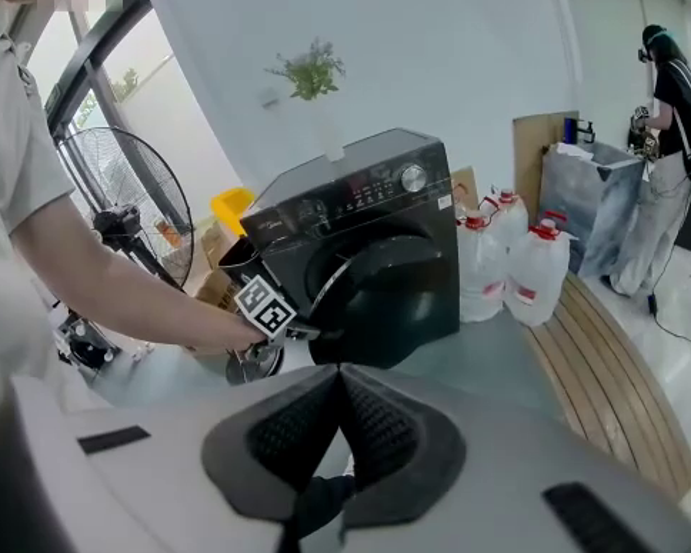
- Guess how far the point at (504, 330) is from the lens.
- Looks like 860 mm.
- Could you check if the point at (323, 212) is closer to the camera than 300 mm? (yes/no)
- No.
- Where along the depth axis is the point at (239, 103), counting from the camera?
- Around 879 mm.
- What's the camera depth reading for the point at (461, 183)?
- I'd estimate 1159 mm.
- Give an estimate of the distance between the point at (504, 330) and the point at (283, 186).
- I'd say 1101 mm.
